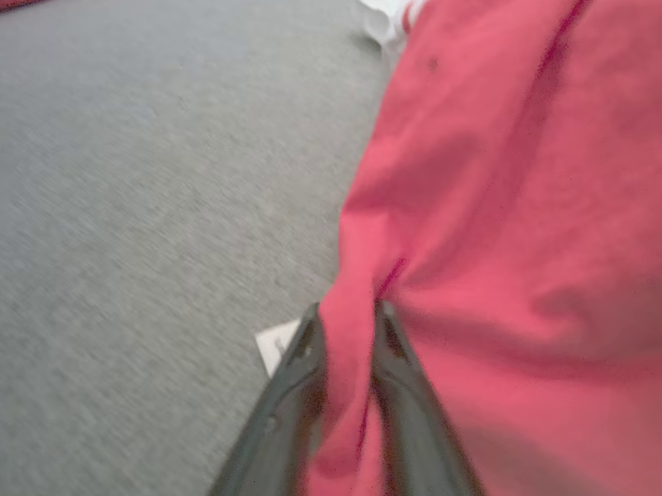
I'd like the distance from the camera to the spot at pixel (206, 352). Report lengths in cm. ~10 centimeters
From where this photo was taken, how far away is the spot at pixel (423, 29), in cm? ~12 centimeters
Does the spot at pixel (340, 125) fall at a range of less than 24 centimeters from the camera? yes
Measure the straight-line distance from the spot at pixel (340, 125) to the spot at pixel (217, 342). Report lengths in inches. ~4 inches
